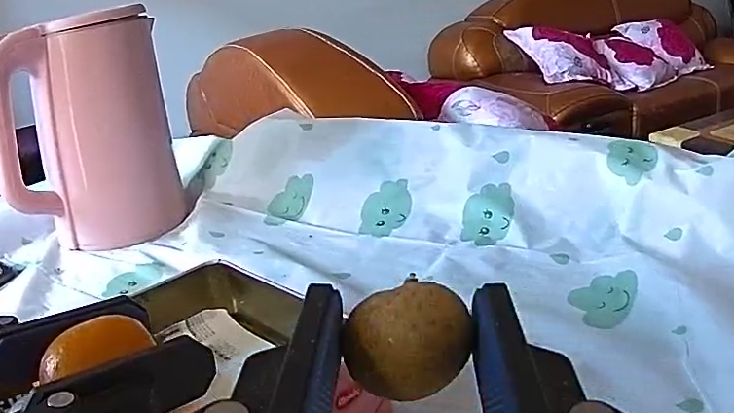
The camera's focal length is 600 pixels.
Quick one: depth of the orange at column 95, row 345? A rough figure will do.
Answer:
15 cm or so.
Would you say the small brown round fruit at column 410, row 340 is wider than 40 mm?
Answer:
No
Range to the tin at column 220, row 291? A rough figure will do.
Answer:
37 cm.
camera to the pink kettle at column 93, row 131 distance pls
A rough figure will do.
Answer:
49 cm, roughly.
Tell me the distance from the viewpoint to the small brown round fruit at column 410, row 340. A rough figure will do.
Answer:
It's roughly 11 cm from the lens.
